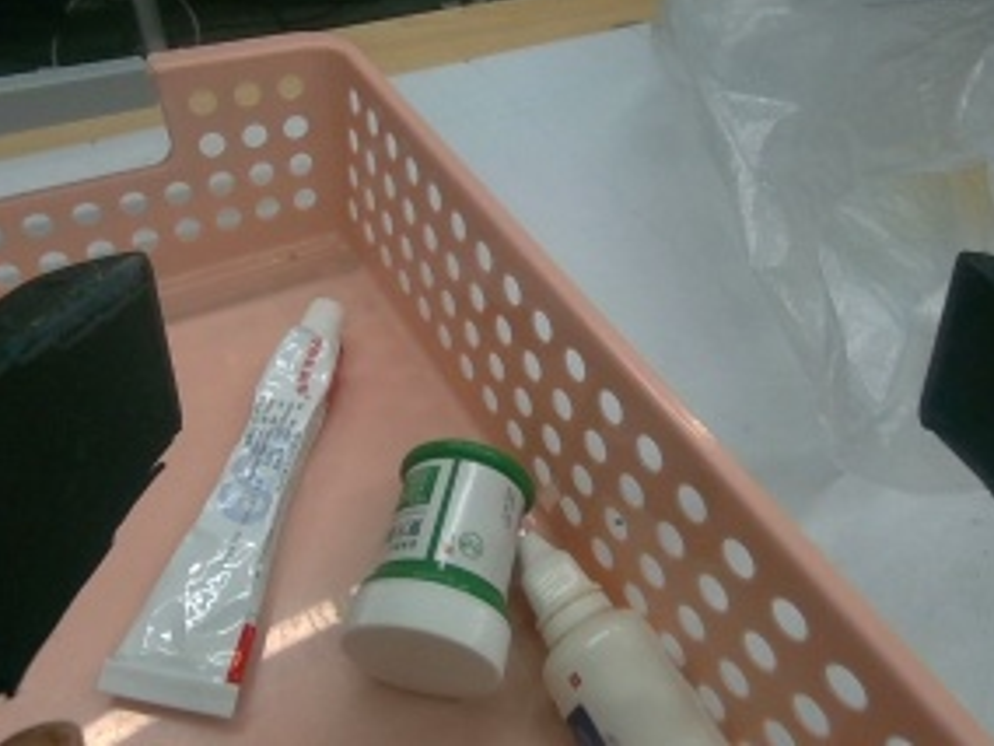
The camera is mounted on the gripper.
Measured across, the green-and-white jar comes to 33 millimetres.
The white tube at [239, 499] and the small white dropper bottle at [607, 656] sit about 108 millimetres from each other.
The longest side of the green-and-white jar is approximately 64 millimetres.
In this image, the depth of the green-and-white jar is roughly 182 millimetres.
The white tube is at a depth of 212 millimetres.
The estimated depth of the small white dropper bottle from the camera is 180 millimetres.
